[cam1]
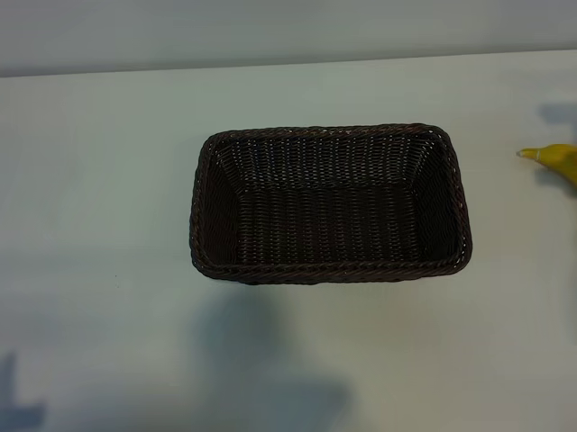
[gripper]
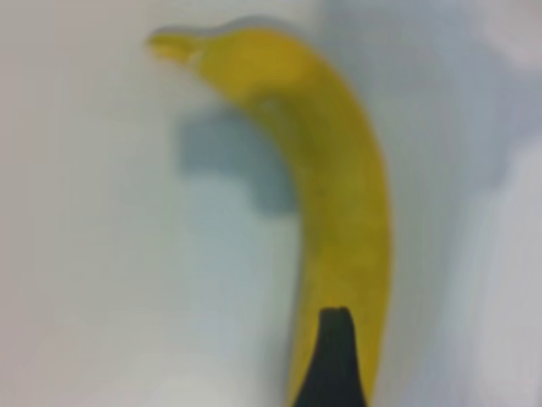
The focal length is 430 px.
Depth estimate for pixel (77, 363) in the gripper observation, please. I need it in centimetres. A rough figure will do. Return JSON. {"answer_cm": 23}
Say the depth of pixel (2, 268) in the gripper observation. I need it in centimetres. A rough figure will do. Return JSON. {"answer_cm": 23}
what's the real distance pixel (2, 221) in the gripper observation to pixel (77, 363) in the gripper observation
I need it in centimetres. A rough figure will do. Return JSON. {"answer_cm": 9}
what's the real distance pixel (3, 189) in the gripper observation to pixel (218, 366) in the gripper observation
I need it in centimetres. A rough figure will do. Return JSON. {"answer_cm": 15}
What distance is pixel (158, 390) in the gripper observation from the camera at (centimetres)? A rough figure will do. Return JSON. {"answer_cm": 23}
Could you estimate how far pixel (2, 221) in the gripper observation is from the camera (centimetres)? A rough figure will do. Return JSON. {"answer_cm": 23}
